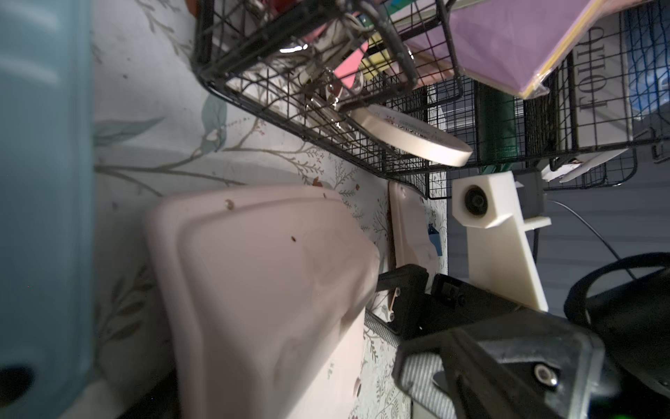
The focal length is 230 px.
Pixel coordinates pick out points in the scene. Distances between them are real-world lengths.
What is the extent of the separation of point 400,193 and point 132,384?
0.809ft

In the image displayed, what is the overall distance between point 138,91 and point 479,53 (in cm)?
18.9

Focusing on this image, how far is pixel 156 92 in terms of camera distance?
79mm

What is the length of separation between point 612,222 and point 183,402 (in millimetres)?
844

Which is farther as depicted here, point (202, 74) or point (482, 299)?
point (482, 299)

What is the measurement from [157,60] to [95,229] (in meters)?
0.054

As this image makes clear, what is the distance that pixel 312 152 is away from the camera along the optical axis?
0.150 m

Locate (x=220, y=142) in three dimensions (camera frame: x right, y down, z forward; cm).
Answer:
(-4.8, -2.6, 9.8)

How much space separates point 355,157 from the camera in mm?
189

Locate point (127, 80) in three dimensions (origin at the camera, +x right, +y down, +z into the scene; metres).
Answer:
(-0.064, -0.037, 0.072)

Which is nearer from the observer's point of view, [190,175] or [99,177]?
[99,177]

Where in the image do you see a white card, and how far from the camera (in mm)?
(609, 108), 185 mm

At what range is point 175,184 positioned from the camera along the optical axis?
83mm

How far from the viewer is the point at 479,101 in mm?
227

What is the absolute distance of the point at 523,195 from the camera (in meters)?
0.138

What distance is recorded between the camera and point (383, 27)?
0.061 m

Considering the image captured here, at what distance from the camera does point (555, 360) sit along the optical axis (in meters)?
0.094
